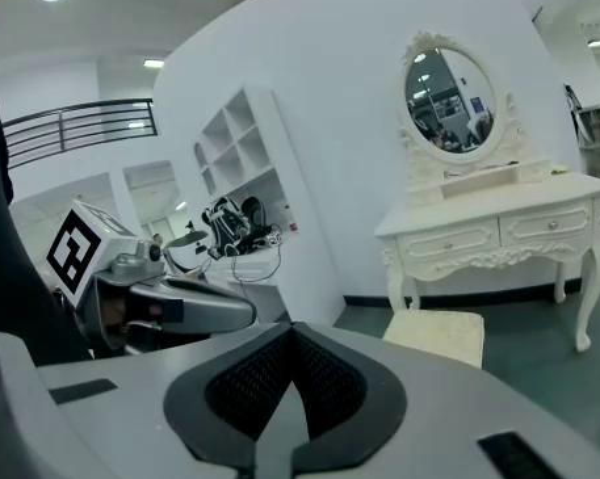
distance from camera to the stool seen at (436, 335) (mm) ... 588
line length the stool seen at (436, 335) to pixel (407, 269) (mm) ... 296
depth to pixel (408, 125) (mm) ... 852
